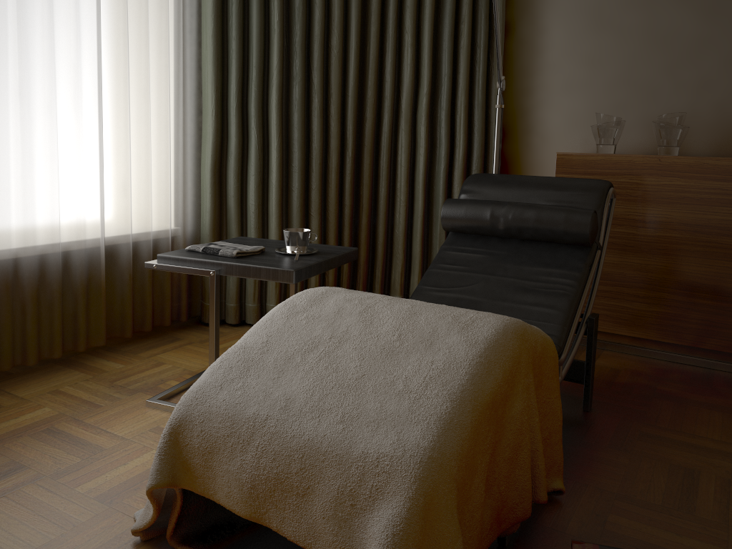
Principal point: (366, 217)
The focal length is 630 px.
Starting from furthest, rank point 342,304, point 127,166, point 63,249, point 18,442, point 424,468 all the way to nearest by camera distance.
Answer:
point 127,166
point 63,249
point 18,442
point 342,304
point 424,468

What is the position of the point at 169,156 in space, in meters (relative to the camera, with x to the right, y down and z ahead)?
(-0.88, -0.27, 2.84)

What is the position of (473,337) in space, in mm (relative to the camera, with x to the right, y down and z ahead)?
(230, 257, 1353)

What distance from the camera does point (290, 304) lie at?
5.21ft

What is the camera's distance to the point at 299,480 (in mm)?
1149

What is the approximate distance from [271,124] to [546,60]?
1.51 meters

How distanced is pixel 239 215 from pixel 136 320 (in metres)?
0.66

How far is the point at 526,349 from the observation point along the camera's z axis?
1446 millimetres

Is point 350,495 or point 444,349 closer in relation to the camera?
point 350,495

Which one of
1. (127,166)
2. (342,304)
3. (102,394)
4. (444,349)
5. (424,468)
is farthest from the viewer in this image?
(127,166)

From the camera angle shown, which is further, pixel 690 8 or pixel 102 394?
pixel 690 8

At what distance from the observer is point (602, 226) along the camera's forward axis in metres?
2.30

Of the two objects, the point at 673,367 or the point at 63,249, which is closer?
the point at 63,249

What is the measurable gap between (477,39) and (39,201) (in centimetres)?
217

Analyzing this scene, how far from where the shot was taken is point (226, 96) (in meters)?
3.01

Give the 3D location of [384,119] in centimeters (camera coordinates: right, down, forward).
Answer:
(10, -50, 320)

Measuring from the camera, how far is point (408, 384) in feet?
4.07

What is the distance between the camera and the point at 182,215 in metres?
2.95

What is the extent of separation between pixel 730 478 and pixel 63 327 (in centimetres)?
236

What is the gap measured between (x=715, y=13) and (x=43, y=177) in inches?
119

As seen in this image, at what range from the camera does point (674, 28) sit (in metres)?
3.04

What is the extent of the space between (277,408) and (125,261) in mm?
1688

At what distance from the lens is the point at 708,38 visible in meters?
2.97
